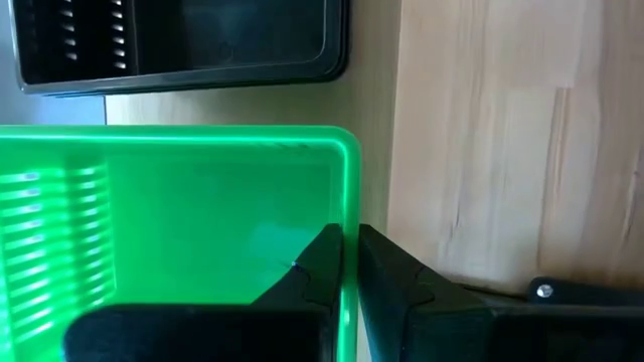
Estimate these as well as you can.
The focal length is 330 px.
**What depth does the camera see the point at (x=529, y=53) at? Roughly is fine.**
26 cm

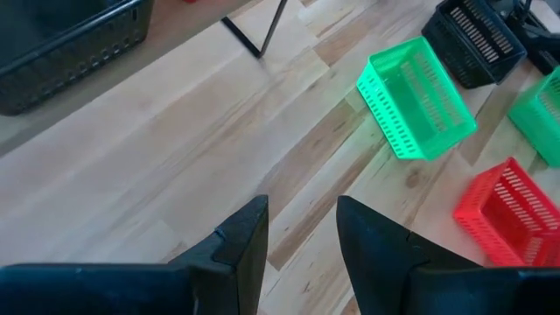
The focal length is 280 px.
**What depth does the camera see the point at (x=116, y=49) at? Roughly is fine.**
17 cm

